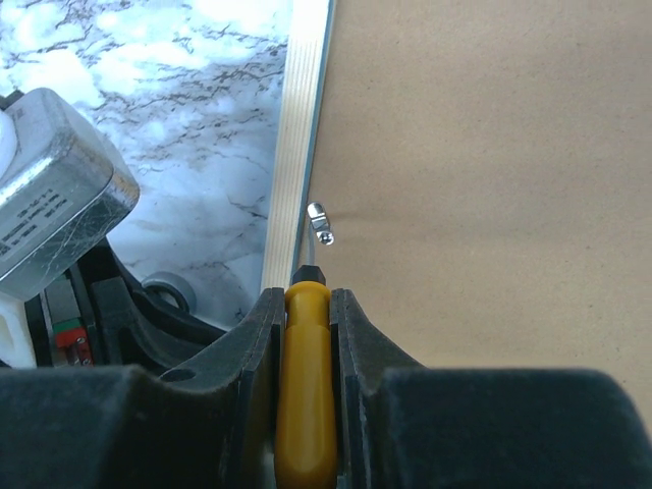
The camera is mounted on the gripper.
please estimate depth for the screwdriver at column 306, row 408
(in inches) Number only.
3.3
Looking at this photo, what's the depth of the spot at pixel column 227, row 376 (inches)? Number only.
2.8
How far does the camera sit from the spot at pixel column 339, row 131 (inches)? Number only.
7.3
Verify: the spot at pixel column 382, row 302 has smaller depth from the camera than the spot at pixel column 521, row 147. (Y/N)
N
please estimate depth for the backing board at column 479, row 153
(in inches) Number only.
7.1
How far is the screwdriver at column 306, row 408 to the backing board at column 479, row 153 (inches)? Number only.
5.6
